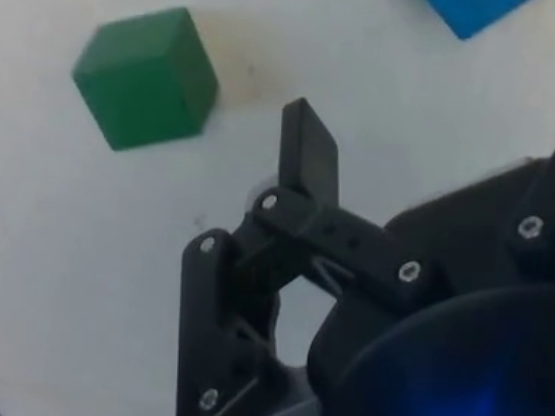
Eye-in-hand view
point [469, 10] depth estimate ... 37.8 centimeters.
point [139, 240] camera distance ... 56.4 centimeters.
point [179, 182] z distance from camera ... 52.9 centimeters.
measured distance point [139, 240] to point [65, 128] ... 8.8 centimeters.
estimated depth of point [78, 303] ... 60.8 centimeters.
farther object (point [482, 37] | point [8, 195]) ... Point [8, 195].
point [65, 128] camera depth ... 51.7 centimeters.
